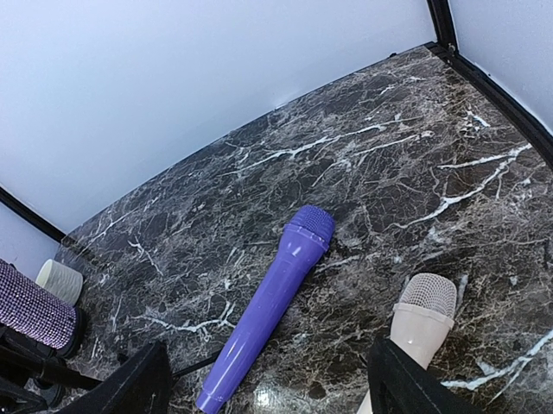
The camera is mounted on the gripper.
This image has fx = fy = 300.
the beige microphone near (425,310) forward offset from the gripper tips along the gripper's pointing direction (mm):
66
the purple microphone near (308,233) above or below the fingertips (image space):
above
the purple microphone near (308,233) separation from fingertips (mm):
186
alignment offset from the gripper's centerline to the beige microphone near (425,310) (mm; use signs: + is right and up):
+107, -52
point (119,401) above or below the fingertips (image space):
below
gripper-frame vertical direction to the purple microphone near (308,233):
down
